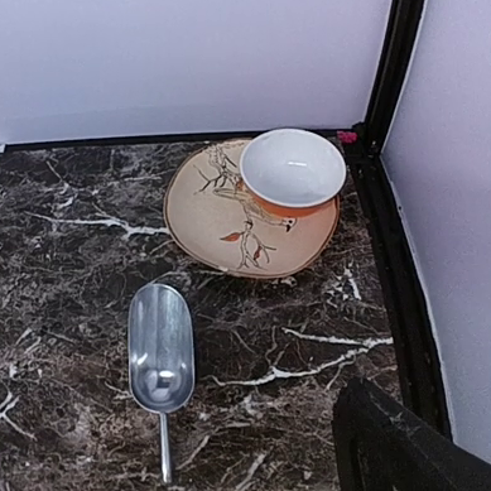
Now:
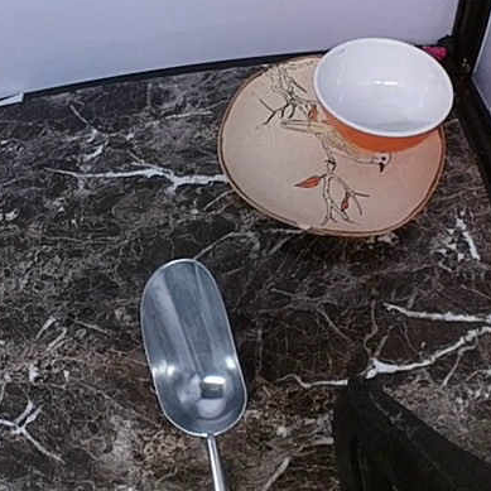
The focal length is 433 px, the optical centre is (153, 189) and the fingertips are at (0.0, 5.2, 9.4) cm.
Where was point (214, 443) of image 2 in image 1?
[165, 419]
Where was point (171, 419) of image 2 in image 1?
[135, 399]
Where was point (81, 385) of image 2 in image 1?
[51, 380]
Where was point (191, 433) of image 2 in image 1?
[149, 411]
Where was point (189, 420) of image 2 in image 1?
[148, 401]
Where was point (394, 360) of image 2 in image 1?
[288, 368]
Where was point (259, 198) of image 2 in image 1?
[192, 247]
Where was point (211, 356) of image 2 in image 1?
[168, 356]
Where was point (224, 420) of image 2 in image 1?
[170, 404]
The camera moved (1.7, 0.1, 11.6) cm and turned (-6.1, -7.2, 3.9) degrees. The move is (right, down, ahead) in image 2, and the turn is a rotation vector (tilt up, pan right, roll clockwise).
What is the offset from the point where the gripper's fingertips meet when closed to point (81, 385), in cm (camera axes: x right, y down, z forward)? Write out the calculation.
Same point in image 1: (51, 380)
Lens distortion: too large to triangulate
Estimated depth ~ 30.7 cm
Right of the camera ~ -5.5 cm
Down from the camera ~ 15.1 cm
Offset = (right, down, depth) - fingertips = (-5.5, 15.1, 30.7) - (0.0, 5.2, 9.4) = (-5.5, 9.9, 21.3) cm
Between the fingers? no
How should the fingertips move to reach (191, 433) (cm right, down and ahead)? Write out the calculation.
Same point in image 1: (149, 411)
Lens distortion: large, but it mostly cancels out here
With the camera's turn undone = (149, 411) rotated by (6.1, 7.2, -3.9) degrees = (216, 355)
Shift in y = 355 - 433 = -78 px
Pixels from centre = 355 - 189 = 166 px
Depth = (focal length * move down - pixels from centre * move ahead) / shift = (433 * 0.1 - 166 * 11.6) / (-78) = (43.3 - 1925.6) / (-78) = -1882.3 / (-78) = 24.1 cm
Right of the camera ~ 2.4 cm
Down from the camera ~ 15.3 cm
Offset = (right, down, depth) - fingertips = (2.4, 15.3, 24.1) - (0.0, 5.2, 9.4) = (2.4, 10.1, 14.7) cm
Between the fingers? no
